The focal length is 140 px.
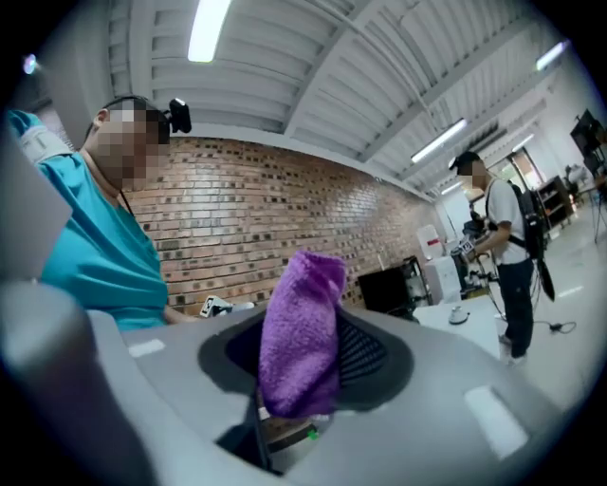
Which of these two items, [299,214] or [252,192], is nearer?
[252,192]

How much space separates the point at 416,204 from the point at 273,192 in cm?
370.7

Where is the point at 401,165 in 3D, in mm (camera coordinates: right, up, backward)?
(2262, 1679, -2818)

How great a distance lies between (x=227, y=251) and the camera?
0.775 metres

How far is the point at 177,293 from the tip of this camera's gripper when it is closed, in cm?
84.0

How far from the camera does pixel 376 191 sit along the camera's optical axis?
2003 millimetres

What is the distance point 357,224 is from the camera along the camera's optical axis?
4.751 ft

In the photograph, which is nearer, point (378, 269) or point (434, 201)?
point (378, 269)

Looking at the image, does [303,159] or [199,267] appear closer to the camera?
[199,267]

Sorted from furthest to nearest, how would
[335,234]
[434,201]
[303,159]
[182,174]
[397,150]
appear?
[434,201] → [397,150] → [303,159] → [335,234] → [182,174]

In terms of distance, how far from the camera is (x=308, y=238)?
3.562 ft

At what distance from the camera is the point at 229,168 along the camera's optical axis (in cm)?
97.6

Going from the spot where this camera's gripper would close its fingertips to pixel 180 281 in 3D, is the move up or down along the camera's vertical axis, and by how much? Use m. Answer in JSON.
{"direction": "down", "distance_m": 0.186}

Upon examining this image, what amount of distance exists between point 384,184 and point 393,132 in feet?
2.984

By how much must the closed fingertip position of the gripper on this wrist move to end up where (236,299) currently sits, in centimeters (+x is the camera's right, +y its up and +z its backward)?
(-37.7, -29.6, -59.8)

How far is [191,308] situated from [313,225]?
0.992 meters

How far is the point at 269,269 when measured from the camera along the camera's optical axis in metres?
0.860

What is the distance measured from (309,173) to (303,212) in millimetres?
509

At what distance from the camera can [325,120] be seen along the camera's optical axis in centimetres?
154.0

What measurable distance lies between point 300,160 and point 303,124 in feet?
2.112

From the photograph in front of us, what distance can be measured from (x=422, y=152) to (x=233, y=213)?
9.589ft

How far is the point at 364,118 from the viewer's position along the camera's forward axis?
157.2 centimetres

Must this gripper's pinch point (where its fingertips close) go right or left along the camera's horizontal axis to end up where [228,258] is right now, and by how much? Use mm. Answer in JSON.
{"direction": "left", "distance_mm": 448}

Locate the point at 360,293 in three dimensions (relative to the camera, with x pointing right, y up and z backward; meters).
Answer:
(0.470, -0.495, -1.136)

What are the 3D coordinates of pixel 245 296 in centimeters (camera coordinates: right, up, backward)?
(-34.4, -34.0, -73.3)

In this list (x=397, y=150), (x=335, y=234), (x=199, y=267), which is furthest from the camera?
(x=397, y=150)

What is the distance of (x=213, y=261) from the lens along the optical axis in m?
0.719
